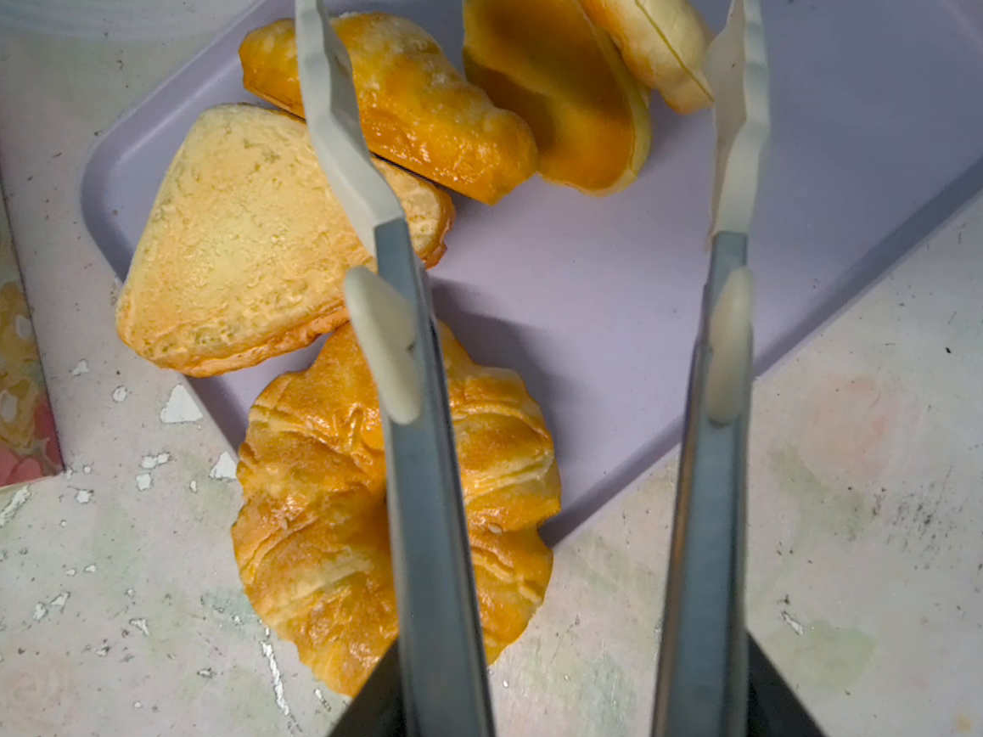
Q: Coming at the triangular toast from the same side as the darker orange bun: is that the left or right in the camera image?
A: Right
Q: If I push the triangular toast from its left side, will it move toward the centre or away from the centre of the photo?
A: Toward the centre
